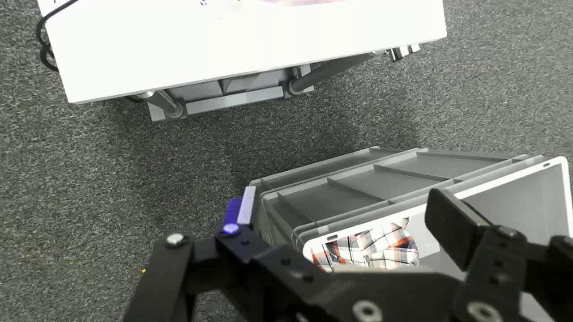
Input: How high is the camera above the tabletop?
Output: 456 mm
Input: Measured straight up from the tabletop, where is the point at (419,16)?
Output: 0 mm
